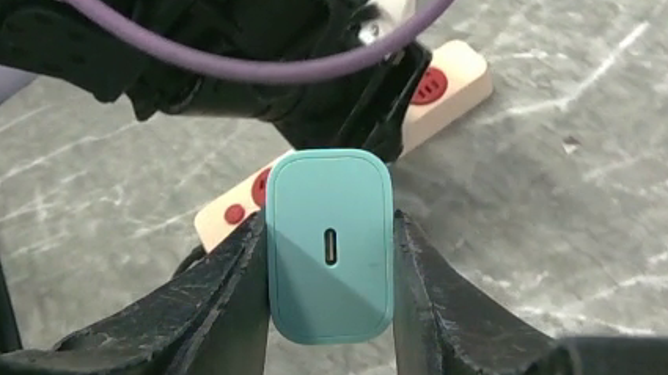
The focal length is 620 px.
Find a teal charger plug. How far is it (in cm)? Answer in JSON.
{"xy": [330, 203], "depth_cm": 13.3}
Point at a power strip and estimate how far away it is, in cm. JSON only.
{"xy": [456, 83], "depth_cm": 45.6}
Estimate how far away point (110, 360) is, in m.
0.065
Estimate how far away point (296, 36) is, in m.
0.271
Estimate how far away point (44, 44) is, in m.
0.253
